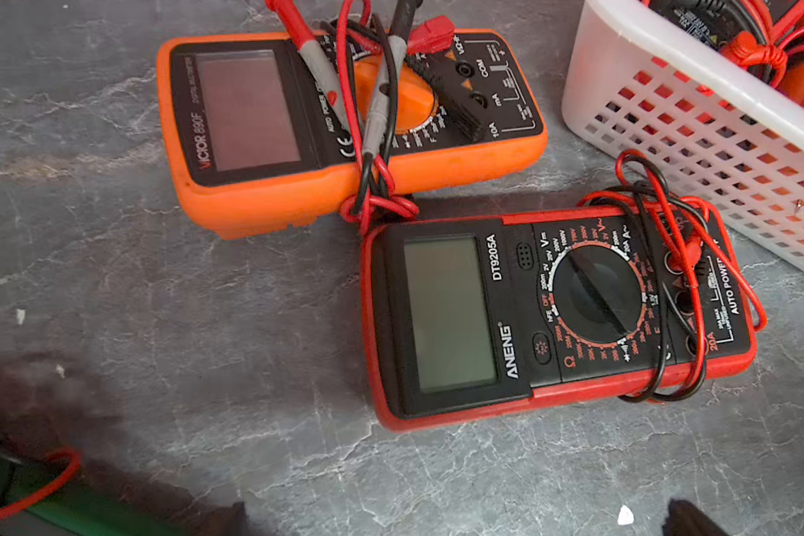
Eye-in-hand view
**Question:** If you had to move the red multimeter at [539, 313] by hand to line it up with the gripper, which sideways direction in the image would you move it?
**Answer:** Left.

**Question:** Considering the location of the red multimeter at [539, 313], what displacement along the camera's left/right, up/down and forward/back would the orange multimeter at [255, 166] need to reach it? Answer in millimetres.
**Answer:** Right by 117 millimetres, down by 56 millimetres, forward by 25 millimetres.

